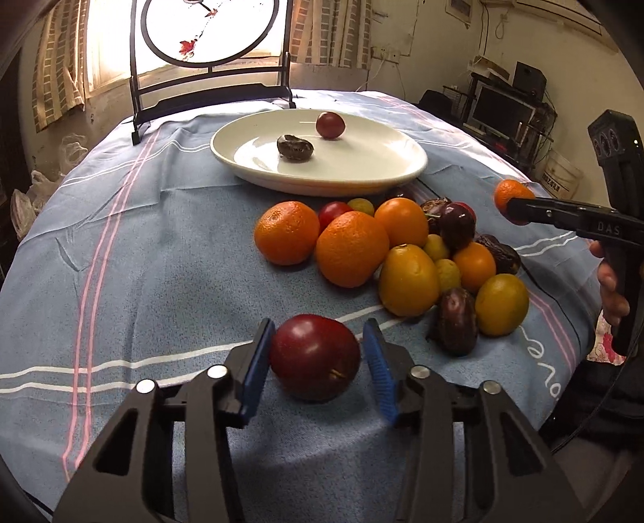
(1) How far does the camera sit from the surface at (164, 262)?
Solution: 0.149 meters
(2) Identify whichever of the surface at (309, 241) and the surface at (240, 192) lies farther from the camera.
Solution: the surface at (240, 192)
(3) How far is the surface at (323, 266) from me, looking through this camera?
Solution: 0.139 meters
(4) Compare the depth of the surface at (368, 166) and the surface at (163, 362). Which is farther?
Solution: the surface at (368, 166)
